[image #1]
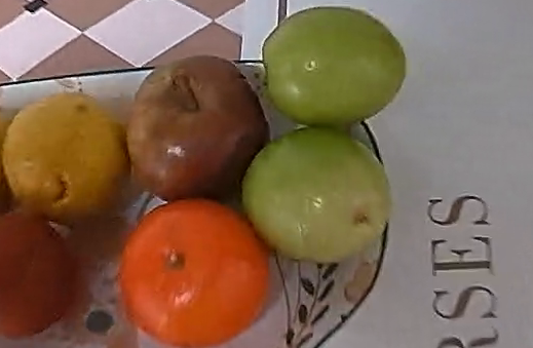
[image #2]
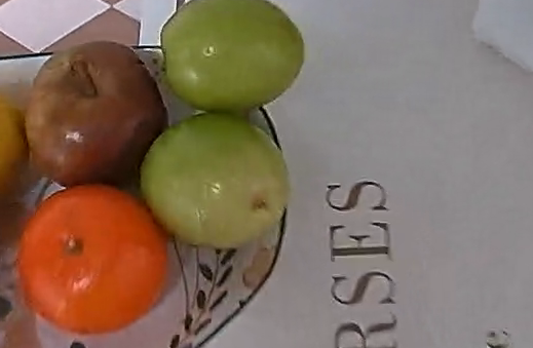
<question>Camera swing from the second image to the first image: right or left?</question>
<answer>left</answer>
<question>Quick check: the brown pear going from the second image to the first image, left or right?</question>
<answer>right</answer>
